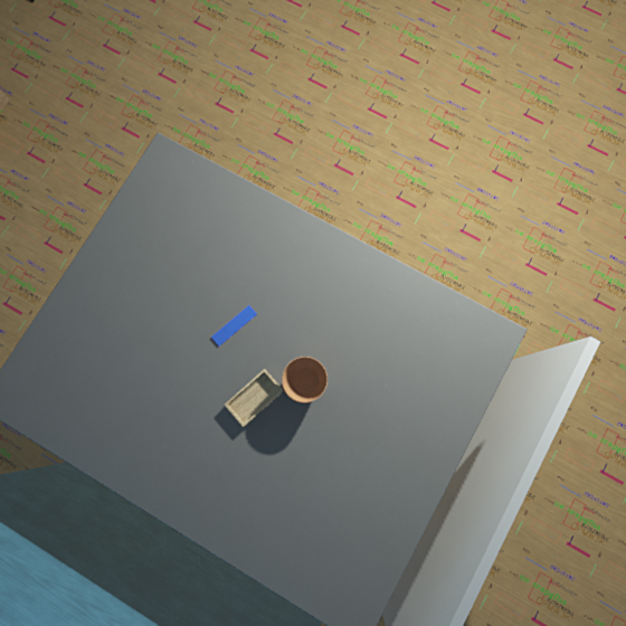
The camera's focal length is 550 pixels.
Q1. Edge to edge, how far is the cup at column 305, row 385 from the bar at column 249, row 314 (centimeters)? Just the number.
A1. 14.0

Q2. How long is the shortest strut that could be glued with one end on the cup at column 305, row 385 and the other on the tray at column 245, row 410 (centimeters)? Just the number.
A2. 1.4

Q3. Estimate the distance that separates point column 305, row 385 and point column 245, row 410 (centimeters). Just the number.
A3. 13.6

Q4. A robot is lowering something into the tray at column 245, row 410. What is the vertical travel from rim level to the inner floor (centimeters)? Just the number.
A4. 1.5

